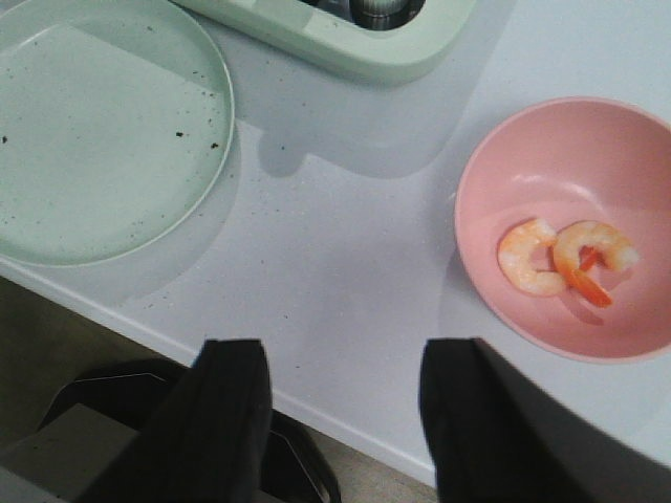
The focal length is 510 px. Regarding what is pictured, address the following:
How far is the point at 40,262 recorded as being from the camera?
296 millimetres

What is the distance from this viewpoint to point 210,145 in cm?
32.7

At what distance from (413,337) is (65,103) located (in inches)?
10.46

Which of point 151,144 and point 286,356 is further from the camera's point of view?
point 151,144

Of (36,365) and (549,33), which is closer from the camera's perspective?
(549,33)

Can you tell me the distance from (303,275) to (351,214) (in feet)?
0.159

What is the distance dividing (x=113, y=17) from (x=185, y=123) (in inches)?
3.59

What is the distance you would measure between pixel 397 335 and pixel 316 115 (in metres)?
0.149

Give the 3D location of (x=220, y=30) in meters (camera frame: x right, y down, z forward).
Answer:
(-0.075, -0.140, 0.349)

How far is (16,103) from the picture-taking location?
337 millimetres

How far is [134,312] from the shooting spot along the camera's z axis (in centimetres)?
30.9

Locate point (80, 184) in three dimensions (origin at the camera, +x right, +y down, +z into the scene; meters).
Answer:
(-0.156, -0.034, 0.323)

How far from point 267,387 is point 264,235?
211mm

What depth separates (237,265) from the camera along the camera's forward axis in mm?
314

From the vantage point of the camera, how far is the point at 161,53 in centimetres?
34.2

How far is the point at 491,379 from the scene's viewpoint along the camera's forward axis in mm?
95

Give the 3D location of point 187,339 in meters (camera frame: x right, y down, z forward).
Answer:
(-0.085, 0.059, 0.305)

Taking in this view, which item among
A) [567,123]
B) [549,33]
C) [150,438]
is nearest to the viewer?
[150,438]

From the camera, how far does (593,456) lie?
0.234ft

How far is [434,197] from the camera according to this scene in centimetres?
32.4

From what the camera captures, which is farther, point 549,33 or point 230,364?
point 549,33

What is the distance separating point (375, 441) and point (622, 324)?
148 mm

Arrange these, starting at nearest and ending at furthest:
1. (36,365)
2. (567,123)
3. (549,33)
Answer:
(567,123)
(549,33)
(36,365)
